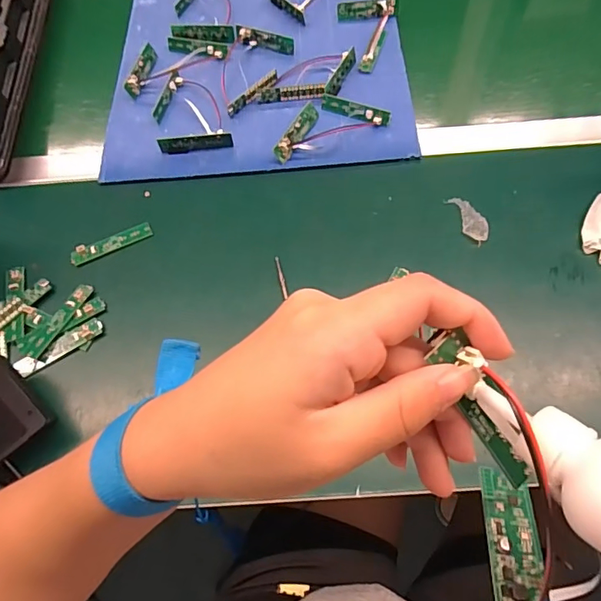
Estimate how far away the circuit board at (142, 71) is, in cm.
58.6
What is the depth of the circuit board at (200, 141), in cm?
52.7
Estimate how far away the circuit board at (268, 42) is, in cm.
60.2
